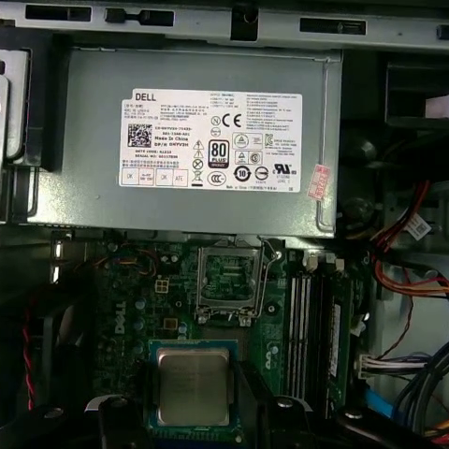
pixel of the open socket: (229, 284)
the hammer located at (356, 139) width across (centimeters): no hammer in this image
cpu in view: yes
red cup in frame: no
